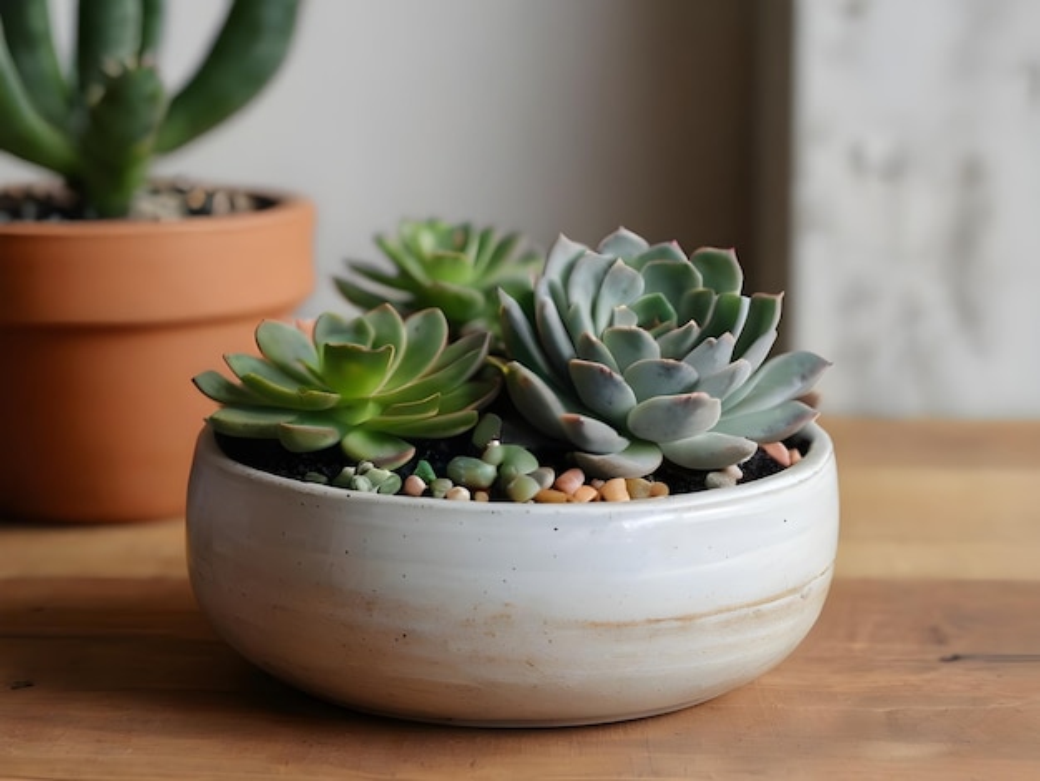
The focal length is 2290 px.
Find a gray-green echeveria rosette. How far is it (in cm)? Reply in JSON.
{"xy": [653, 359], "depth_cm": 69.7}
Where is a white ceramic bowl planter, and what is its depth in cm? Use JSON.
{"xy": [512, 590], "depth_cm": 67.2}
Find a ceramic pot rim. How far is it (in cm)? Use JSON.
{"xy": [693, 499], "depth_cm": 68.5}
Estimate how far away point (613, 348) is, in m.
0.70
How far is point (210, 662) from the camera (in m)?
0.78
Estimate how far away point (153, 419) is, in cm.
93.5
